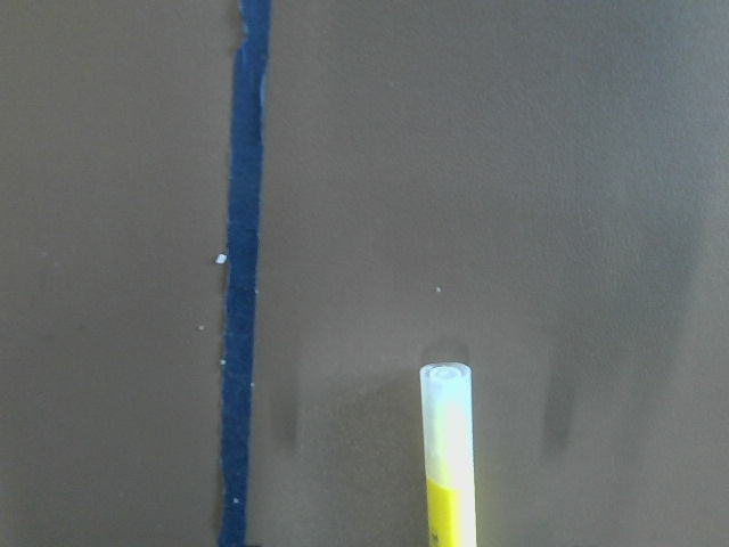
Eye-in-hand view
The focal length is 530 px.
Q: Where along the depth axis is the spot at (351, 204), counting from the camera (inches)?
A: 6.3 inches
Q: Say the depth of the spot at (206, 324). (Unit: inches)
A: 6.7 inches
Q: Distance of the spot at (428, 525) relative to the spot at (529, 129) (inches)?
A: 5.1 inches
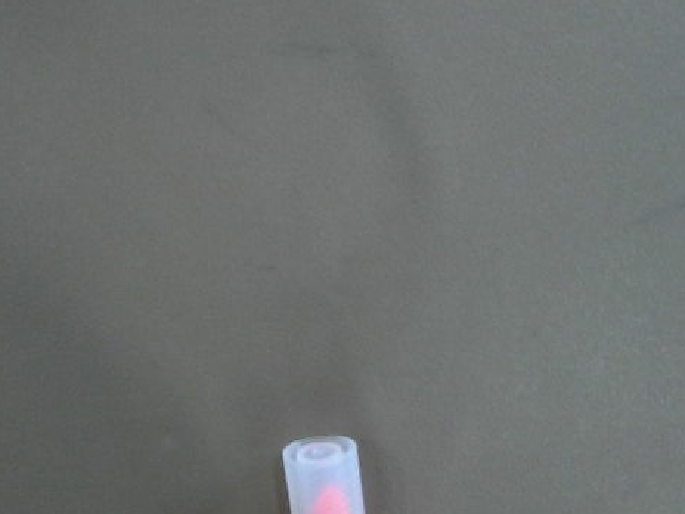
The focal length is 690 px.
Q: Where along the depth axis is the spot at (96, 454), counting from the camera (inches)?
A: 5.7 inches
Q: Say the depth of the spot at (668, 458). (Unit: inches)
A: 6.2 inches
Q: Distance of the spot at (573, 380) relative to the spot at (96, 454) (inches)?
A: 4.1 inches
